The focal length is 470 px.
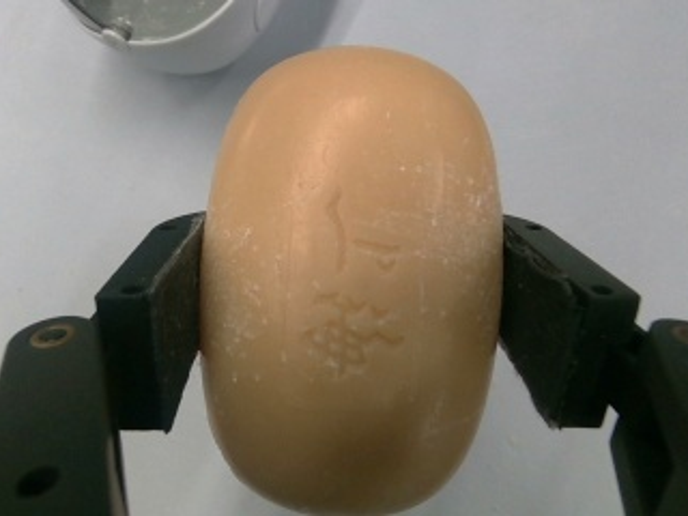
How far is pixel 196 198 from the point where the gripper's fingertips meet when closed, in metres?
0.11

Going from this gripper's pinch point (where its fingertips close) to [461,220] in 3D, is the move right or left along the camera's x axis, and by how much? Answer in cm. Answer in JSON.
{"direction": "right", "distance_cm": 2.3}

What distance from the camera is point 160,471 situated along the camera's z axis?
0.611ft

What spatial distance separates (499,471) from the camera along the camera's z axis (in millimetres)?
186

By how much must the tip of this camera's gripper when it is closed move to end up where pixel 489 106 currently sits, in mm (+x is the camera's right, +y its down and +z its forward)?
(63, -60, 93)

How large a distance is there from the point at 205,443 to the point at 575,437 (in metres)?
0.15

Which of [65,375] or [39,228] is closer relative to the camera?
[65,375]

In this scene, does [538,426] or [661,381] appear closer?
[661,381]

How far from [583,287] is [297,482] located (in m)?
0.06

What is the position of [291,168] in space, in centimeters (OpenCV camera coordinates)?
(-0.9, -1.6, 8.1)

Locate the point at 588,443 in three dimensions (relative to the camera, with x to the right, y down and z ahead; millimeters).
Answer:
(95, 73, 187)

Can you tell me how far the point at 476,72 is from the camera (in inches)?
7.97

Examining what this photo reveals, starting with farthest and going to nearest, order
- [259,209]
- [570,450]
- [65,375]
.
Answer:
[570,450] > [259,209] > [65,375]

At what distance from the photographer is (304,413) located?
8.0cm

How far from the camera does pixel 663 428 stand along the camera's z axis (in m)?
0.06

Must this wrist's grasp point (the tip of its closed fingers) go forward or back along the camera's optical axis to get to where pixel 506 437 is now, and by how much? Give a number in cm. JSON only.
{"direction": "forward", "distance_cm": 7.9}

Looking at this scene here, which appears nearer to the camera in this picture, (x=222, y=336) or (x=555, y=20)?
(x=222, y=336)

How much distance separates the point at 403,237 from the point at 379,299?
0.01 meters

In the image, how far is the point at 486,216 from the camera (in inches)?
3.53

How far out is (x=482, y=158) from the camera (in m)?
0.09

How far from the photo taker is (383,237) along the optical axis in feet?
0.26

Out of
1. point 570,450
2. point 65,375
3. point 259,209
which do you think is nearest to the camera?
point 65,375

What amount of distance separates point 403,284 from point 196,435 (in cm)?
14.6

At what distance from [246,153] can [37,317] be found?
0.16 m

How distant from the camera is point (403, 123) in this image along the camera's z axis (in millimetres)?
84

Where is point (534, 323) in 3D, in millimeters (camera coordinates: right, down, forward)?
(35, 12, 87)

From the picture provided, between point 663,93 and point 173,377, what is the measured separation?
22.2 centimetres
